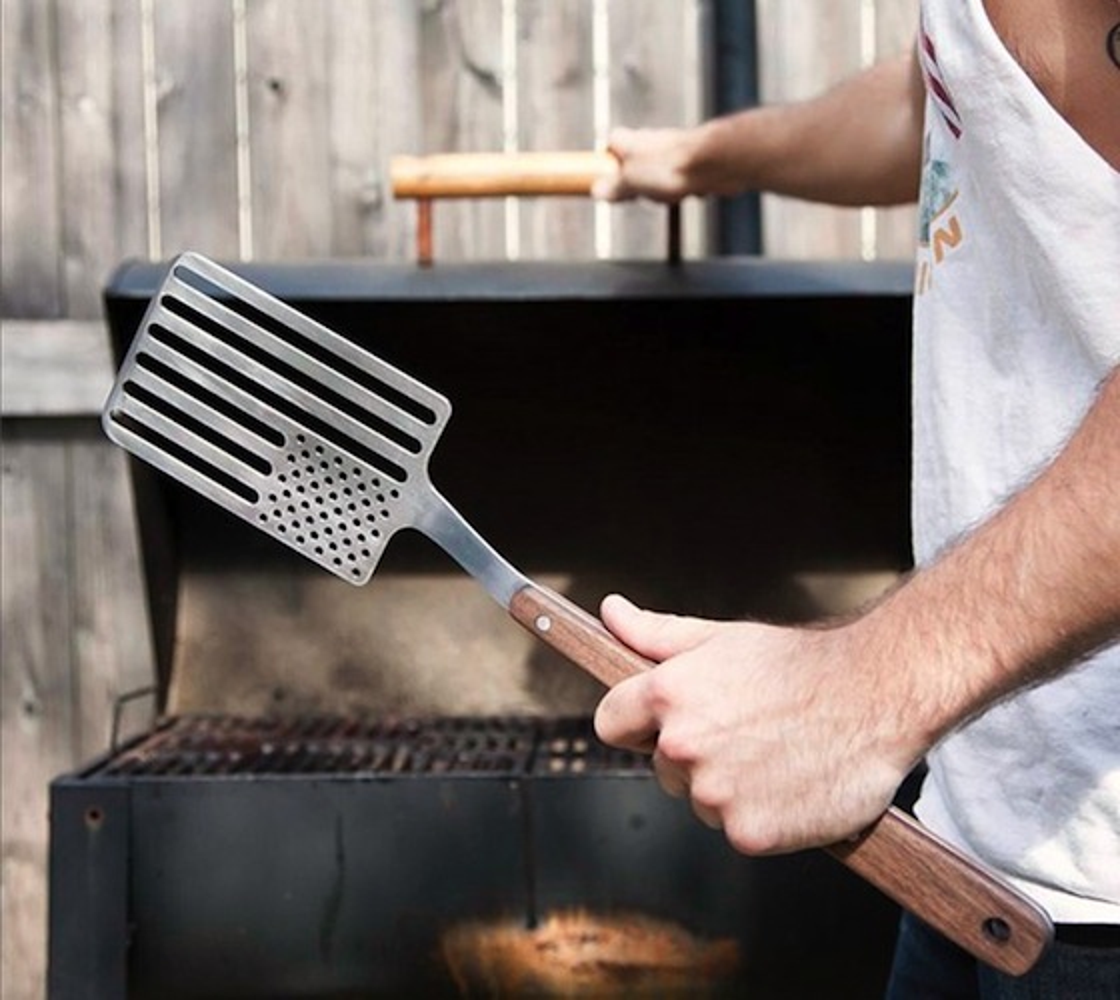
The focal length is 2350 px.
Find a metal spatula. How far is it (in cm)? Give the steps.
Location: (369, 487)
Edges: (145, 327), (1041, 951)
Size in the image = sqrt((1041 - 145)**2 + (951 - 327)**2) = 1092 px
Actual size ~ 44.0 cm
Distance = focal length * actual size / size in the image = 2350 * 44.0 / 1092 = 94.7 cm
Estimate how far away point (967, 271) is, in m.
0.921
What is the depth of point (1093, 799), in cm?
88.8
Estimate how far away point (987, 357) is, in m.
0.916
